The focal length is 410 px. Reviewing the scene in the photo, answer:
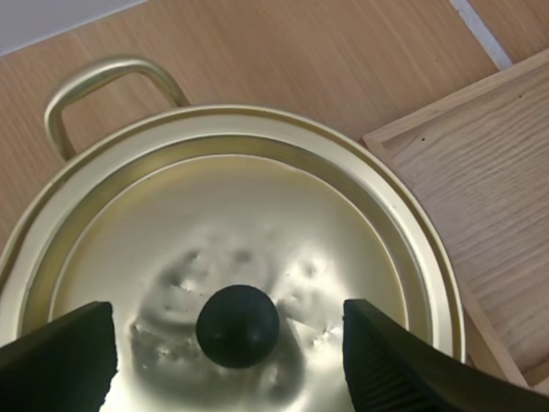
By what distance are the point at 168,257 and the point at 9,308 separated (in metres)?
0.057

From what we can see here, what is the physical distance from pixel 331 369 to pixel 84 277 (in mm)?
96

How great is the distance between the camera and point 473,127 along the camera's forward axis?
248 mm

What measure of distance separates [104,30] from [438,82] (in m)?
0.214

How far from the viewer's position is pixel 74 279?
0.147 meters

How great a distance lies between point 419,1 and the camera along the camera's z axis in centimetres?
28.0

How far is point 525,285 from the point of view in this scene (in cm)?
22.6

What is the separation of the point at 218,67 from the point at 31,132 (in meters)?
0.116

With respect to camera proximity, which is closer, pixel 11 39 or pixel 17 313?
pixel 17 313

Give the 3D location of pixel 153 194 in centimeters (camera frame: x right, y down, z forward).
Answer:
(-4.7, -0.5, 15.8)

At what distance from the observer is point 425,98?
0.261m

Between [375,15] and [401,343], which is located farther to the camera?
[375,15]

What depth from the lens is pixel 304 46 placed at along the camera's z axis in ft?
0.858

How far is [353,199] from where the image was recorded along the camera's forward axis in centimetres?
16.5

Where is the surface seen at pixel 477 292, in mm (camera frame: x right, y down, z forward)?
(113, 48, 223)

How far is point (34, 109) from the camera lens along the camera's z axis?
23.3 cm

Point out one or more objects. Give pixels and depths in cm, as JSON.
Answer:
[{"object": "black knob", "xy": [237, 326], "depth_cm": 11.7}]

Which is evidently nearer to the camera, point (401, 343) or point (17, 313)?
point (401, 343)
